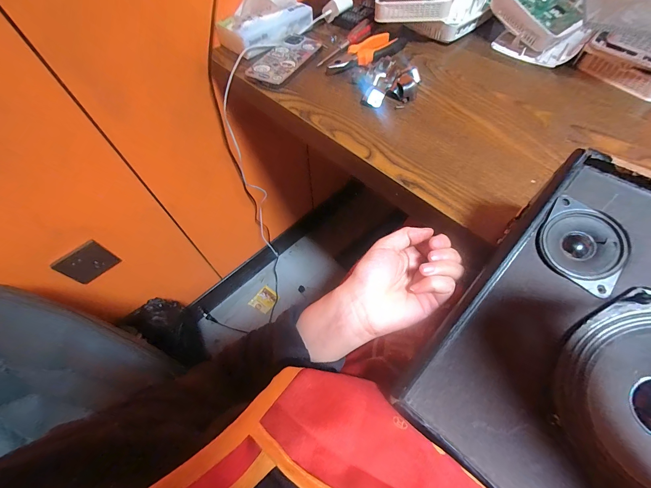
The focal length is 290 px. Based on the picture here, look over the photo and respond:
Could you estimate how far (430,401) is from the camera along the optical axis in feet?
0.673

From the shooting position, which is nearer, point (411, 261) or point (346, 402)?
point (346, 402)

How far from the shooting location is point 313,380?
0.202 metres

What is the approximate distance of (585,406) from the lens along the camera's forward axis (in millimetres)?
180

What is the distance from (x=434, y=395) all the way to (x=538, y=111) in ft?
1.345

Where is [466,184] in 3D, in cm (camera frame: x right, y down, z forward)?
(16.6, -7.0, 33.7)

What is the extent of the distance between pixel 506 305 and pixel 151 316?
32.29 inches

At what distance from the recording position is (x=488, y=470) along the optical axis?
186mm

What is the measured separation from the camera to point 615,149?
35.3 centimetres

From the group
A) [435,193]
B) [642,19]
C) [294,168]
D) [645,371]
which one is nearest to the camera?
[645,371]

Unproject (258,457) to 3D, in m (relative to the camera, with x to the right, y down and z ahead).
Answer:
(-0.034, 0.106, 0.143)

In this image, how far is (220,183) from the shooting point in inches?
30.25

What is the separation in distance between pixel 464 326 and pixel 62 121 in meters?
0.462

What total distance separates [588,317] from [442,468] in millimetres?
136

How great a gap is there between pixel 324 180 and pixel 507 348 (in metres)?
0.924

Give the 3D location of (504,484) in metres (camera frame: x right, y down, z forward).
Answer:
(0.114, 0.153, 0.182)

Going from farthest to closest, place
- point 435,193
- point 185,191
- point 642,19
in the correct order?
point 185,191 > point 642,19 > point 435,193

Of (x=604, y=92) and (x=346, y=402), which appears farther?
(x=604, y=92)

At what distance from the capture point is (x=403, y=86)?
15.55 inches

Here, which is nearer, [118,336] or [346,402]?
[346,402]

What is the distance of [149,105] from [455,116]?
1.658 ft

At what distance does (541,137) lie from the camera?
1.208ft

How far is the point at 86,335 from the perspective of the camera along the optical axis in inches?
24.65
